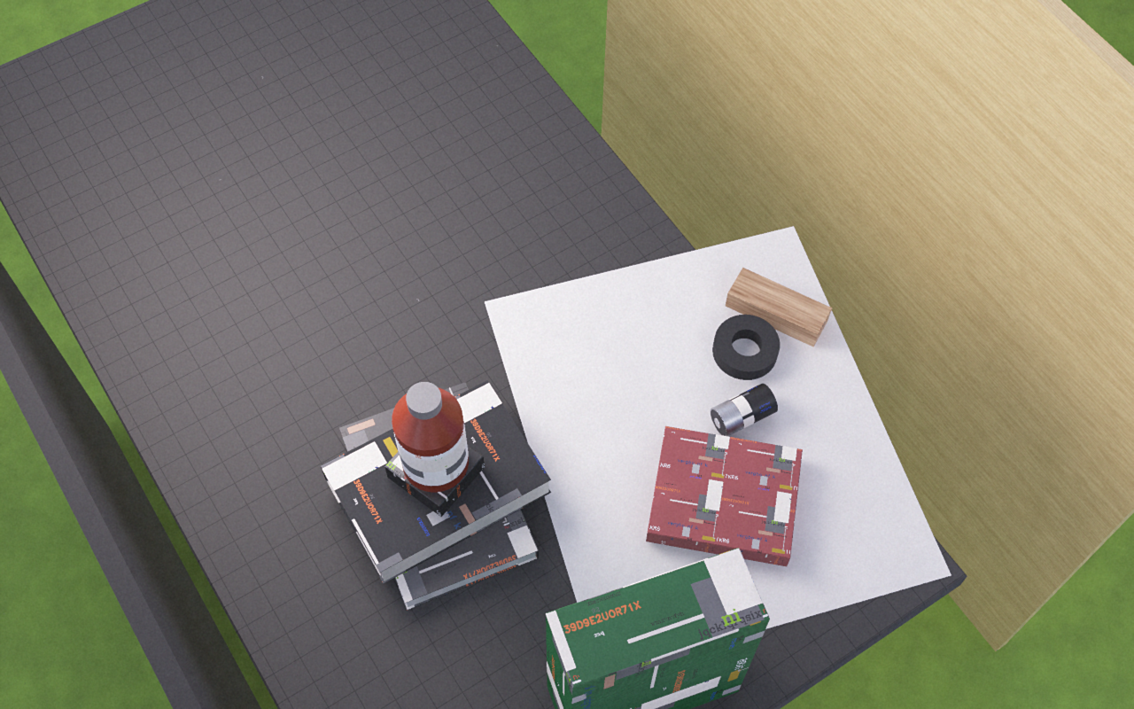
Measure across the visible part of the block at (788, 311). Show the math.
Real span ≈ 10.6 cm
Endpoints: (732, 285), (823, 328)
Span in the image = sqrt((823 - 732)^2 + (328 - 285)^2) = 101 px
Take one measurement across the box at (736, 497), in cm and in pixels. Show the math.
Real span ≈ 13.7 cm
Endpoints: (656, 484), (795, 508)
Span in the image = sqrt((795 - 656)^2 + (508 - 484)^2) = 141 px
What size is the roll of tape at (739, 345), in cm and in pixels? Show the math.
Real span ≈ 6.7 cm
Endpoints: (714, 339), (777, 355)
Span in the image = sqrt((777 - 714)^2 + (355 - 339)^2) = 65 px
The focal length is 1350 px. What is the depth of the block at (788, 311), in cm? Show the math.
Depth = focal length * real span / span in the image = 1350 * 10.6 / 101 = 141.7 cm
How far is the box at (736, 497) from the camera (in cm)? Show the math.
Depth = focal length * real span / span in the image = 1350 * 13.7 / 141 = 131.2 cm
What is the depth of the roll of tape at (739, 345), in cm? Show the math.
Depth = focal length * real span / span in the image = 1350 * 6.7 / 65 = 139.2 cm
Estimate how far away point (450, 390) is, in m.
1.373
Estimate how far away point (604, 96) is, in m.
2.412
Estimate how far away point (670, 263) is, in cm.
147.5
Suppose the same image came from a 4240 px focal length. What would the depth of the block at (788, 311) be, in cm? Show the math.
Depth = focal length * real span / span in the image = 4240 * 10.6 / 101 = 445.0 cm
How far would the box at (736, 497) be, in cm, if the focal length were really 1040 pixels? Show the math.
Depth = focal length * real span / span in the image = 1040 * 13.7 / 141 = 101.0 cm
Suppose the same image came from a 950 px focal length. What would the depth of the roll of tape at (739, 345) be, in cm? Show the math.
Depth = focal length * real span / span in the image = 950 * 6.7 / 65 = 97.9 cm
